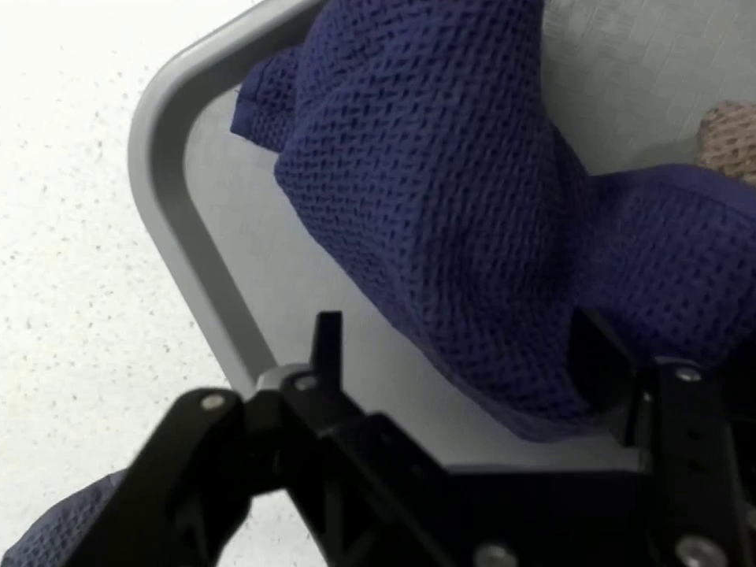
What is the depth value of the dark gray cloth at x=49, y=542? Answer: 29.5 cm from the camera.
